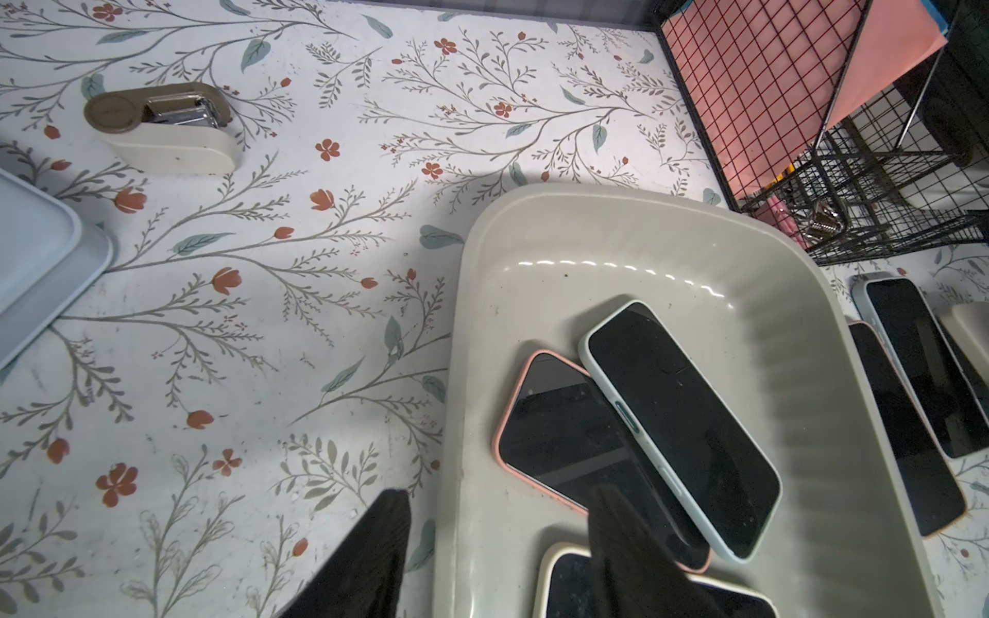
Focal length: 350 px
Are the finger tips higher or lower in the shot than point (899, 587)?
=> higher
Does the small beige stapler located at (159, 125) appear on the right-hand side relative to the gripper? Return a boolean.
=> false
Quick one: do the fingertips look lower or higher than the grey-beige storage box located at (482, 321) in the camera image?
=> lower
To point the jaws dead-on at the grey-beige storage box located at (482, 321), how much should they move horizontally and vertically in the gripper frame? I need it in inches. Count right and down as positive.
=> [-0.3, 0.9]
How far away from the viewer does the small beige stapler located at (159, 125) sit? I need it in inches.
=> 7.9
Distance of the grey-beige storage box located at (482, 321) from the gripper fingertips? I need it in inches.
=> 5.6
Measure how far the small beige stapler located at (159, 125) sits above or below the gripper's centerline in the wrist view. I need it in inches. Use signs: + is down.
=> -3.4
